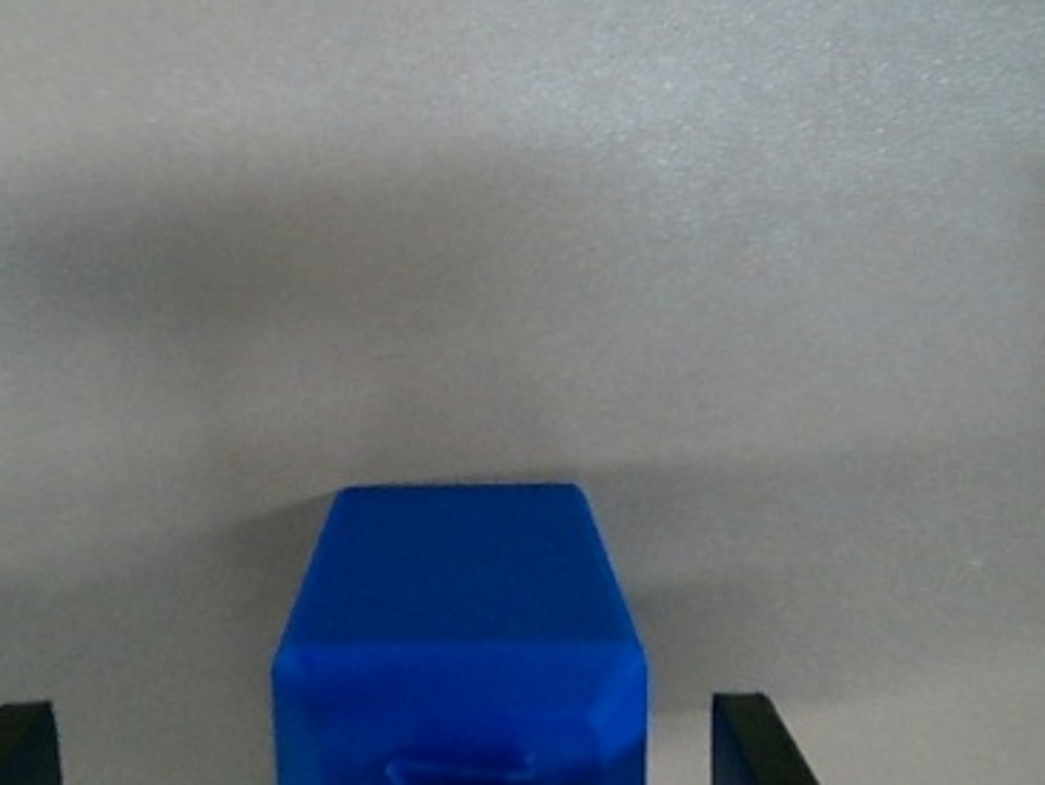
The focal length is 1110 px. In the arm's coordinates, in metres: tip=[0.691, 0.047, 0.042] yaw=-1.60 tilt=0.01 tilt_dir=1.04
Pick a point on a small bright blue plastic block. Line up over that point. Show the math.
Small bright blue plastic block: pixel (462, 674)
Where the gripper would land: (395, 690)
Gap right in the image ≈ 0.010 m
Gap up in the image ≈ 0.010 m
Image right, in the arm's axes = (cos(yaw), sin(yaw)) = (cos(-1.60), sin(-1.60)) = (-0.029, -1.000)
Image up, in the arm's axes = (-sin(yaw), cos(yaw)) = (1.000, -0.029)
Move = gap right × image right + gap up × image up = 0.010 × (-0.029, -1.000) + 0.010 × (1.000, -0.029) = (0.010, -0.010) m
Goal = tip + move = (0.691, 0.047) + (0.010, -0.010) = (0.701, 0.037) m
Distance to move = √(0.010² + (-0.010)²) = 0.014 m
Already lined up (within 0.02 m)? 0.014 < 0.02, so yes
